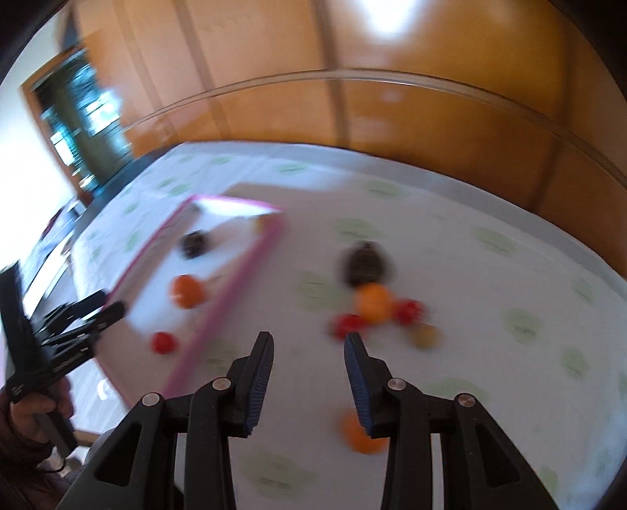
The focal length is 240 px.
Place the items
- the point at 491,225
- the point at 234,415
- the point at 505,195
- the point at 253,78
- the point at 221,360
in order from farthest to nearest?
the point at 253,78
the point at 505,195
the point at 491,225
the point at 221,360
the point at 234,415

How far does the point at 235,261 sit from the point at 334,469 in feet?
0.83

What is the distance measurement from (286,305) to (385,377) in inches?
6.93

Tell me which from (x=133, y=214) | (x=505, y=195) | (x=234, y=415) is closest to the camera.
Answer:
(x=234, y=415)

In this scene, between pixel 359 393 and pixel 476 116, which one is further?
pixel 476 116

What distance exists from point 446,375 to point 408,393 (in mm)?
151

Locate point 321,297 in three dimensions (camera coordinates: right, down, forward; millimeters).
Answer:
(14, 24, 249)

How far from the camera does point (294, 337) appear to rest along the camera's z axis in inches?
8.99

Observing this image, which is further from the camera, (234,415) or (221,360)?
(221,360)

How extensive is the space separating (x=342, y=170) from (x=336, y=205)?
92mm

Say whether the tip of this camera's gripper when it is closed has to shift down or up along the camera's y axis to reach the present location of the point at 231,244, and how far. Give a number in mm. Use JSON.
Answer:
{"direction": "up", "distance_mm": 75}

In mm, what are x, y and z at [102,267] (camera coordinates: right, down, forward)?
(-429, -12, 363)

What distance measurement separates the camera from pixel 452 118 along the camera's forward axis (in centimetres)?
26.3

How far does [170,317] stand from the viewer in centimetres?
25.8

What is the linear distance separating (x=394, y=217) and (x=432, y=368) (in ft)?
0.63

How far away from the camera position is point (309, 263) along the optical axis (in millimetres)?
276

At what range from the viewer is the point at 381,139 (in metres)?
0.37

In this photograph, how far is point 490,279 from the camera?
220mm

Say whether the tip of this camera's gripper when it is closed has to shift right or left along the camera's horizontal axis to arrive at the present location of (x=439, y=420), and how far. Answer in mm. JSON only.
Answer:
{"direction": "right", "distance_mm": 43}

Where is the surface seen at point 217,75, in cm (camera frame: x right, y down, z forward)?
(-22.8, -49.3, 41.4)

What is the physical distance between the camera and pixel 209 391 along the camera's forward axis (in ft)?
0.23

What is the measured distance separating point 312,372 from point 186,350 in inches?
4.79

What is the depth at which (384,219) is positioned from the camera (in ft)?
0.97

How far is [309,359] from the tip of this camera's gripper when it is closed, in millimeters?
94

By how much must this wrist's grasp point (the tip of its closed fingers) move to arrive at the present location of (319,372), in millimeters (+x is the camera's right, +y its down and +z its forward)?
(8, 53, 75)

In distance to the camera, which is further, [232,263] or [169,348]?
[232,263]

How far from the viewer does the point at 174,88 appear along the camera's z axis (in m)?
0.51
